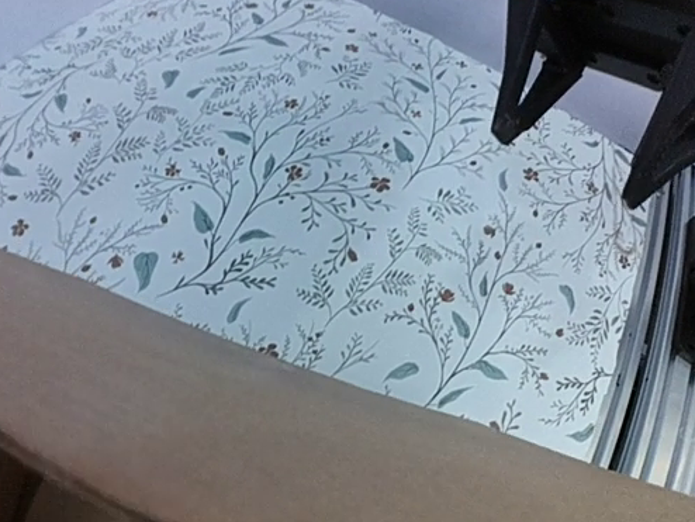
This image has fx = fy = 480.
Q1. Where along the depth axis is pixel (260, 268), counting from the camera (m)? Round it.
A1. 0.35 m

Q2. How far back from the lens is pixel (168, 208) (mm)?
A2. 368 mm

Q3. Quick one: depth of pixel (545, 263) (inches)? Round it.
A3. 16 in

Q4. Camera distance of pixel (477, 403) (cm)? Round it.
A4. 33 cm

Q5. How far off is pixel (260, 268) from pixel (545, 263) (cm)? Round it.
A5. 24 cm

